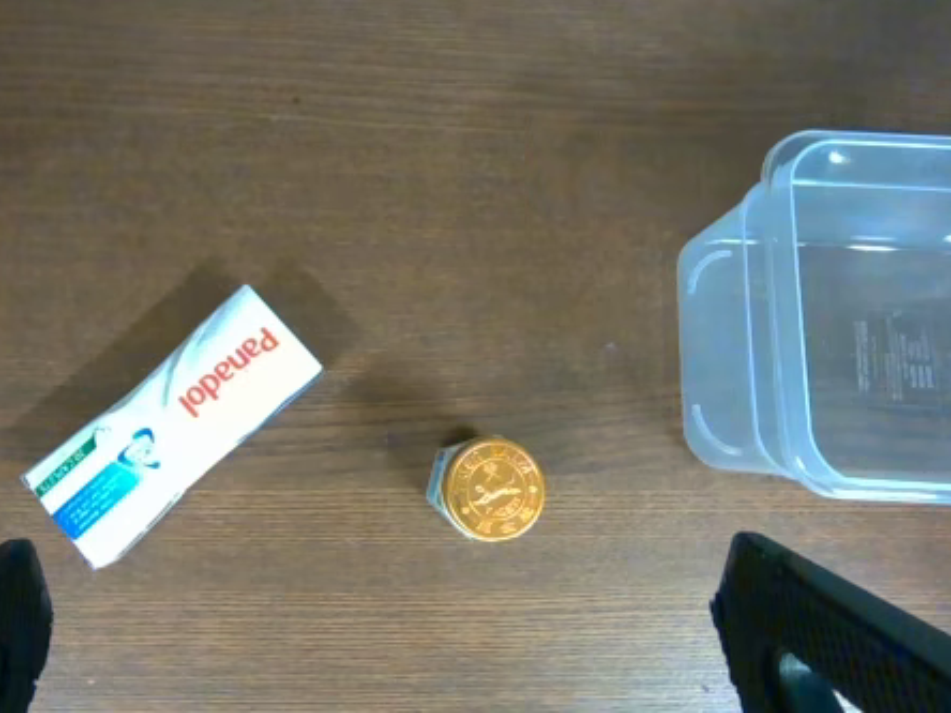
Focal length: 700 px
1. Is the container at (874, 283) sitting left or right of the fingertips?
right
2. Ignoring left-right and up-down, how far ahead of the fingers along the approach axis is the white Panadol box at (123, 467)?
155 mm
3. How far ahead, along the approach direction, is the small jar from the gripper fingers?
143 mm
4. If I wanted my jaws lined up with the small jar, how far would I slide sideways?
37 mm to the right
